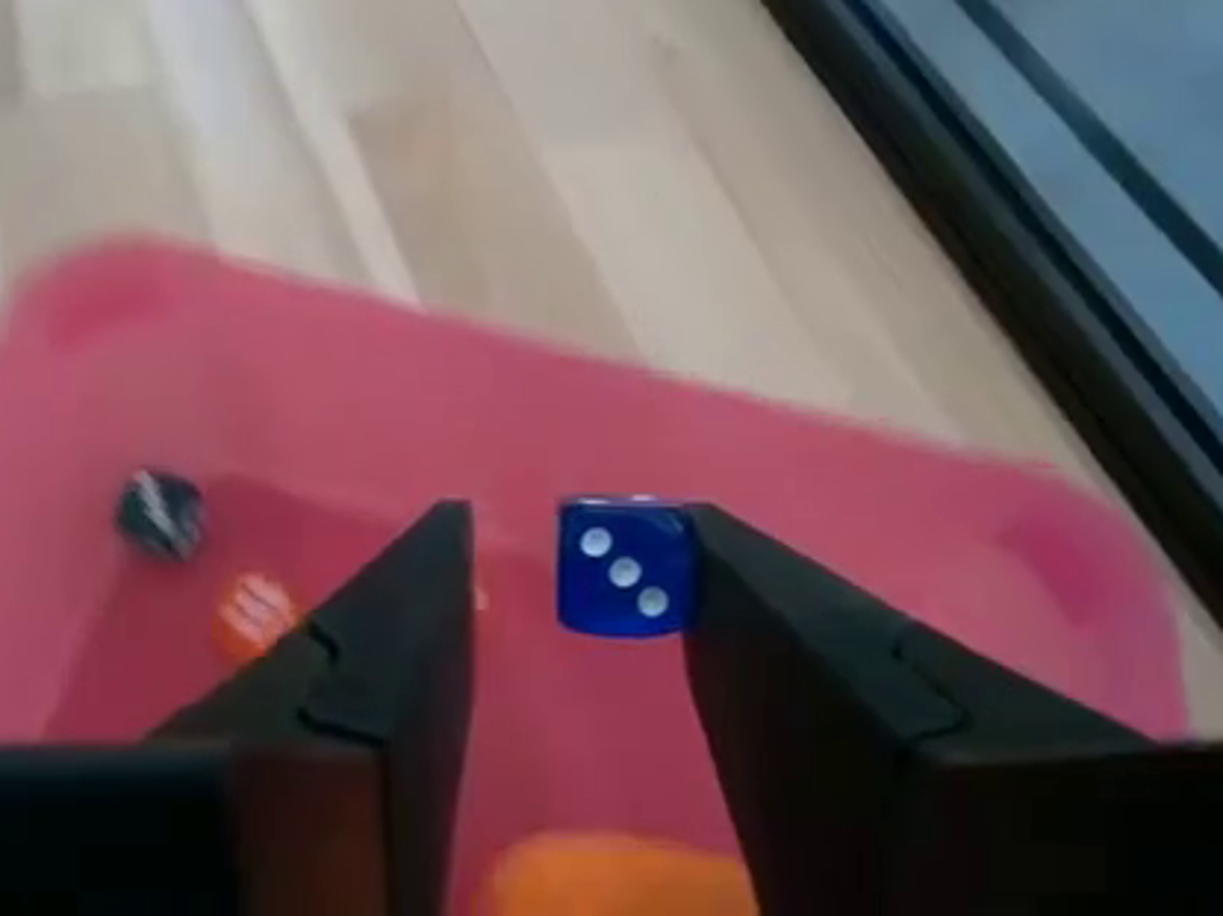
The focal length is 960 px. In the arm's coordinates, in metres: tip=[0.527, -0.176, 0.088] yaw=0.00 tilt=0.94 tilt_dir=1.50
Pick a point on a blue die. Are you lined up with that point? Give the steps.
Blue die: at (623, 572)
Going straight down, the gripper lands at: (590, 550)
Gap right in the picture: about 0.002 m
Gap up in the picture: about -0.006 m
Picture right, in the arm's axes = (cos(yaw), sin(yaw)) = (cos(0.00), sin(0.00)) = (1.000, 0.000)
Picture up, in the arm's axes = (-sin(yaw), cos(yaw)) = (0.000, 1.000)
Move = gap right * picture right + gap up * picture up = 0.002 * (1.000, 0.000) + (-0.006) * (0.000, 1.000) = (0.002, -0.006) m
Goal = tip + move = (0.527, -0.176) + (0.002, -0.006) = (0.529, -0.182) m
Distance to move = sqrt(0.002^2 + (-0.006)^2) = 0.006 m
Lined up (within 0.02 m)? 0.006 < 0.02, so yes
